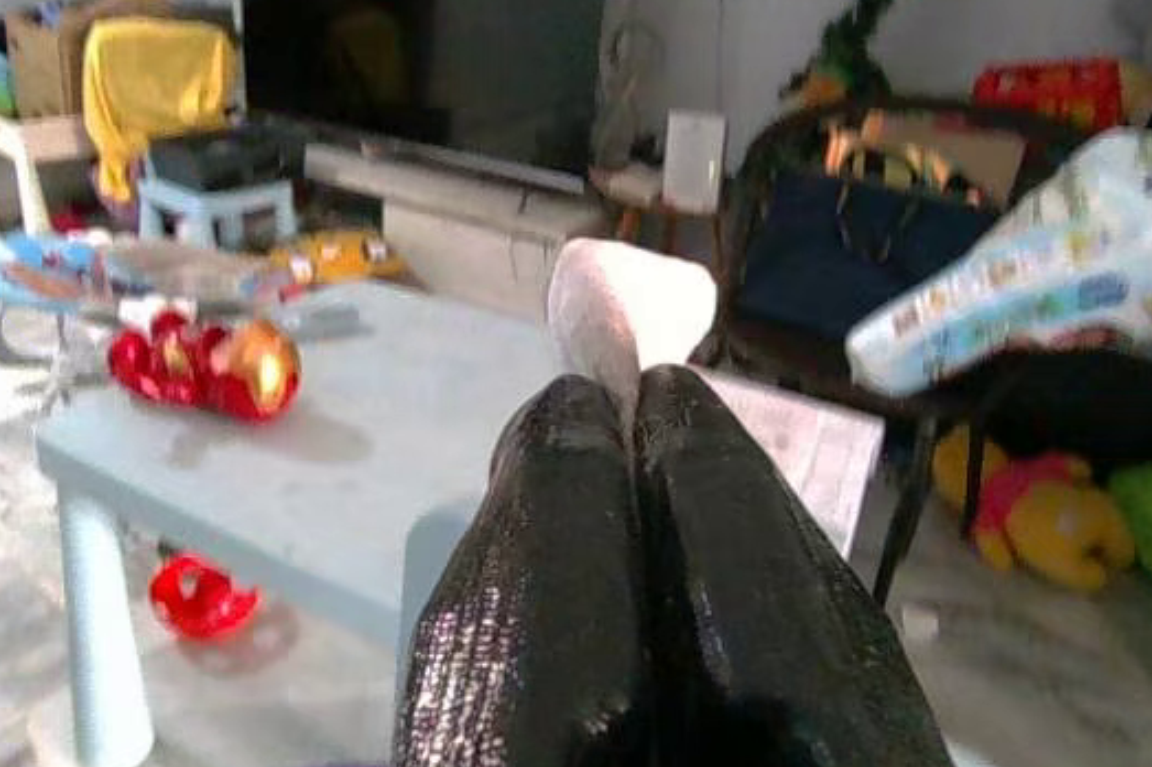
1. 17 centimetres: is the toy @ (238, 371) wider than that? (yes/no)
No.
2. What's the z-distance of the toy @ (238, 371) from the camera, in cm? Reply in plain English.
85 centimetres from the camera.
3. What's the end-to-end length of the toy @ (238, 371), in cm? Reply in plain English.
I'd say 20 centimetres.
